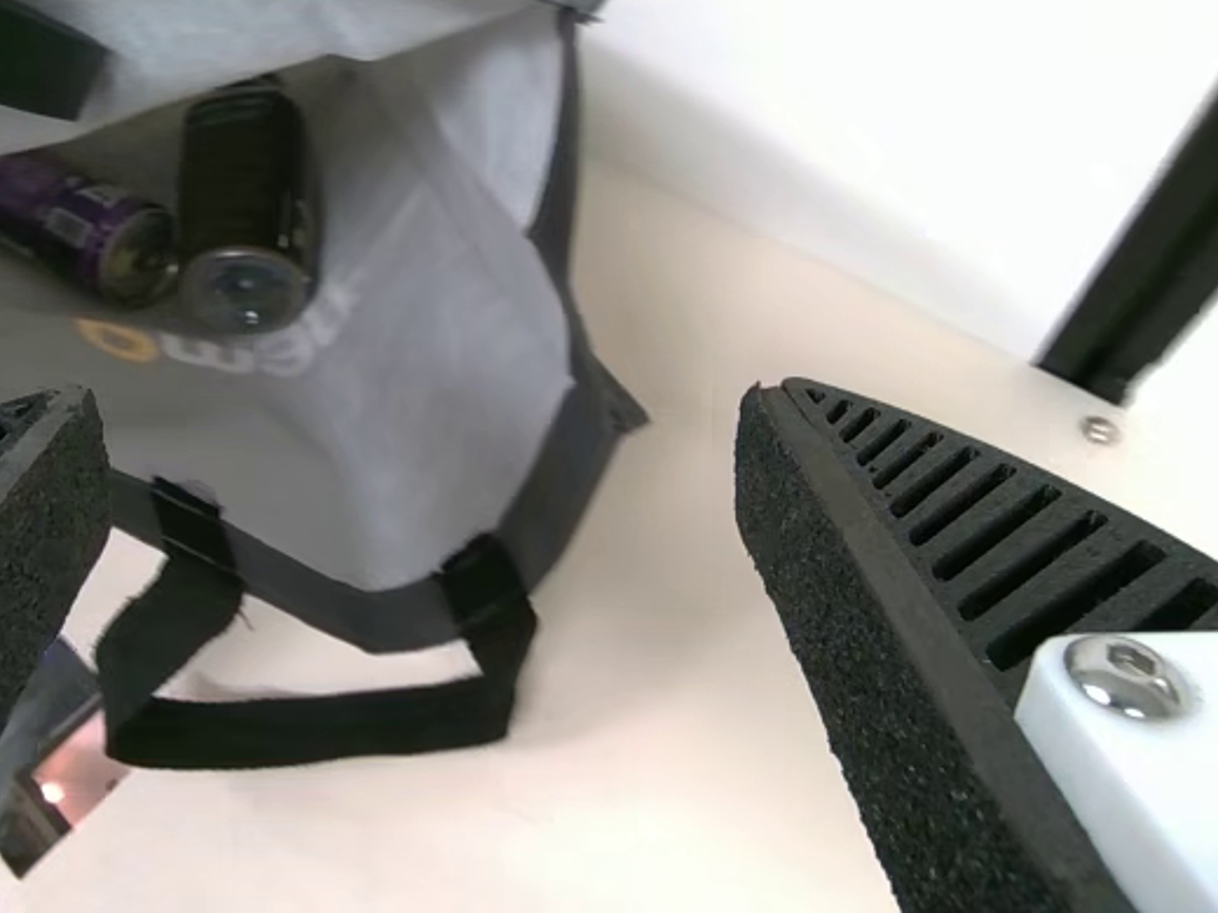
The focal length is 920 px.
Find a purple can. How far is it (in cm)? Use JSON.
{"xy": [94, 232], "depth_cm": 43.6}
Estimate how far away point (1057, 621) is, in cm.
7.2
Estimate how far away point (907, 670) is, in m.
0.070
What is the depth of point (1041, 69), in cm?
34.7
